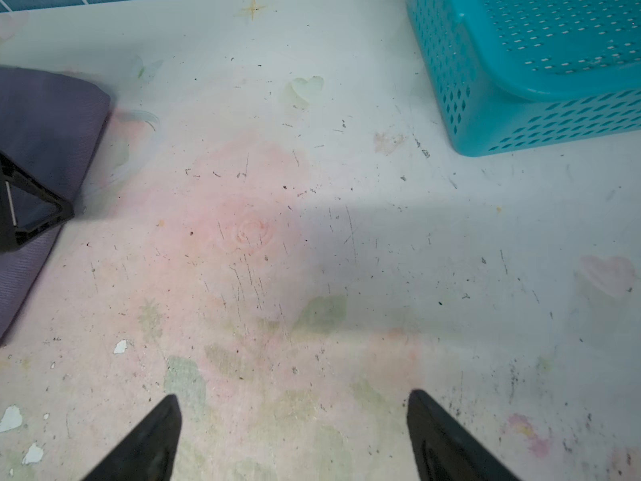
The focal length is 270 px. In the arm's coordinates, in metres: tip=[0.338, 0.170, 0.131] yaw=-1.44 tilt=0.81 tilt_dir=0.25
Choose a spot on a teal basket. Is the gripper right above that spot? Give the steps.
Teal basket: at (566, 61)
Going straight down, the gripper lands at: (306, 373)
Gap right in the picture: about 0.252 m
Gap up in the picture: about 0.262 m
Picture right, in the arm's axes = (cos(yaw), sin(yaw)) = (cos(-1.44), sin(-1.44)) = (0.130, -0.991)
Picture up, in the arm's axes = (-sin(yaw), cos(yaw)) = (0.991, 0.130)
Move = gap right * picture right + gap up * picture up = 0.252 * (0.130, -0.991) + 0.262 * (0.991, 0.130) = (0.292, -0.216) m
Goal = tip + move = (0.338, 0.170) + (0.292, -0.216) = (0.630, -0.046) m
Length of the move = sqrt(0.292^2 + (-0.216)^2) = 0.363 m
Lined up (within 0.02 m)? 0.363 >= 0.02, so no
